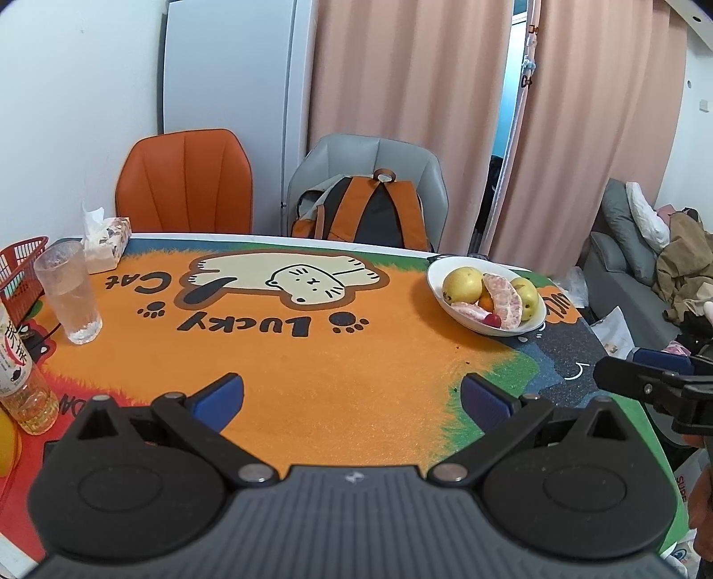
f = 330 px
> Is the orange chair seen at column 185, row 183 nearer to the camera than pixel column 358, row 308, or the other way round? Reply in plain English.
The nearer one is pixel column 358, row 308.
> is the backpack seen at column 374, row 209 closer than 2000 millimetres to the camera
Yes.
> What's the camera's distance to the white bowl seen at column 435, row 285? Reply in plain English.
Looks like 496 millimetres.
> Can you tell me whether pixel column 109, row 268 or pixel column 368, row 192 is closer to the camera? Reply in plain English.
Pixel column 109, row 268, by the look of it.
> Could you figure out which of the tissue box seen at column 107, row 243 and pixel column 223, row 132 is farther away? Reply in plain English.
That would be pixel column 223, row 132.
> Depth estimate for the red cherry-like fruit seen at column 493, row 319, please. Reply in plain English.
I'd estimate 428 millimetres.
